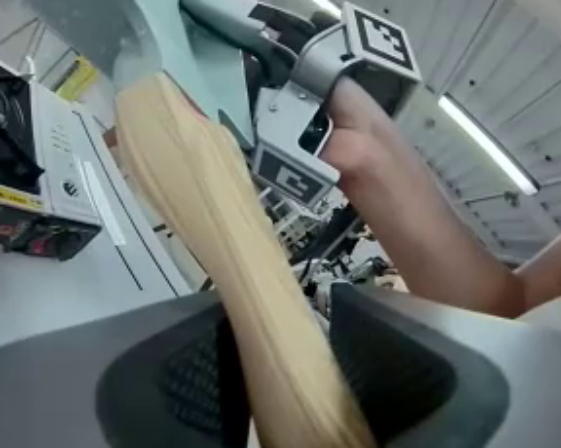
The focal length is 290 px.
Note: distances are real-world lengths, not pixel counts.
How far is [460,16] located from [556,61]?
84.0 cm

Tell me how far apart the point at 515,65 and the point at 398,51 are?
8.103 ft

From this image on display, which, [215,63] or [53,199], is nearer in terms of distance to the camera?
[215,63]

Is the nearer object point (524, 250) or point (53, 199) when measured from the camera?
point (53, 199)

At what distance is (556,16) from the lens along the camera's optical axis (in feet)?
3.142

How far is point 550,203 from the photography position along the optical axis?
252.6cm

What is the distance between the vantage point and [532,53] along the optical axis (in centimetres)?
141.1

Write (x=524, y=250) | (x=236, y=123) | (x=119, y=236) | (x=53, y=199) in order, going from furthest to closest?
1. (x=524, y=250)
2. (x=119, y=236)
3. (x=53, y=199)
4. (x=236, y=123)

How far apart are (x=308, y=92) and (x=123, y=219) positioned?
1.611 ft

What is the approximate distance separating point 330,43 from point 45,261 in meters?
0.418

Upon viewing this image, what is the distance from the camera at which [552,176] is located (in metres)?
2.202

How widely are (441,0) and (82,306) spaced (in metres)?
2.804

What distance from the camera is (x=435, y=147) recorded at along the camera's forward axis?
3972mm

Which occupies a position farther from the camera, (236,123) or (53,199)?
(53,199)

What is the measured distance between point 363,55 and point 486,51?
259.7 cm

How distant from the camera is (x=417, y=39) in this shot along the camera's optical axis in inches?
94.76

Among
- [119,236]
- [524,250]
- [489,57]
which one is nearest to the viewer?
[119,236]

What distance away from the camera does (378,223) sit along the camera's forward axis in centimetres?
22.2

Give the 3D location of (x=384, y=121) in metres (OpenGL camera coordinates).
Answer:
(0.076, 0.071, -0.194)

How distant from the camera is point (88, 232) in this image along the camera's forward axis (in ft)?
1.157

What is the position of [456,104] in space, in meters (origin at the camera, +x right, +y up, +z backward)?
(1.575, 0.993, -2.181)

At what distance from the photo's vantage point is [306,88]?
17.8cm

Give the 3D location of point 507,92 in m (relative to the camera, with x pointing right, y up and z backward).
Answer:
(1.975, 1.028, -1.939)
